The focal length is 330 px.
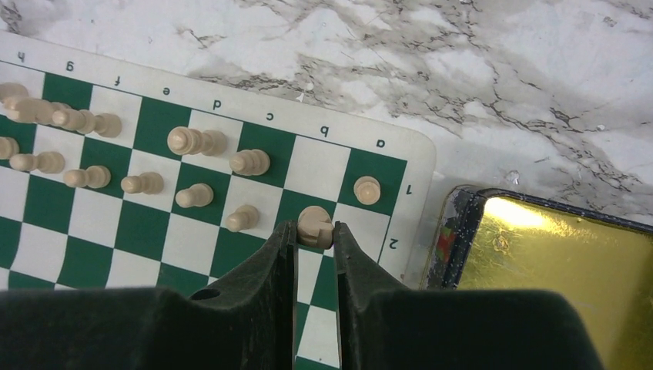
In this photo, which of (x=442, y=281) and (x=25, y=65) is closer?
(x=442, y=281)

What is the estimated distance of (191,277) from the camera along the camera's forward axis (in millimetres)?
237

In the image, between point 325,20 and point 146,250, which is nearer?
point 325,20

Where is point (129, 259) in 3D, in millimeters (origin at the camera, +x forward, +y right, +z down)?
(240, -144, 52)

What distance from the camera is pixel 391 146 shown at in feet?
0.71

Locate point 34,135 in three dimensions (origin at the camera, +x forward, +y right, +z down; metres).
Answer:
(0.239, -0.212, -0.037)

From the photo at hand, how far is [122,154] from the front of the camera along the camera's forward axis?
0.23 metres

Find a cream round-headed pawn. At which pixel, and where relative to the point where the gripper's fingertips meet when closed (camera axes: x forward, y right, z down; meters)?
(314,225), offset (-0.011, 0.000, -0.003)

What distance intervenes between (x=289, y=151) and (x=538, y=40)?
0.17 m

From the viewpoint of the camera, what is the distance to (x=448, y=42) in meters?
0.21

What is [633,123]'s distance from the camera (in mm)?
203

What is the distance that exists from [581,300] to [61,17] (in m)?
0.40

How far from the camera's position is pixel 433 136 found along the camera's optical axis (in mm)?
215

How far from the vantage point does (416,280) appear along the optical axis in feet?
0.73

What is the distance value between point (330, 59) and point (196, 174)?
0.390 feet

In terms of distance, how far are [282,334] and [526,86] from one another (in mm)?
207

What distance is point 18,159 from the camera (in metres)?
0.21

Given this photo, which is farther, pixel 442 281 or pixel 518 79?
pixel 518 79
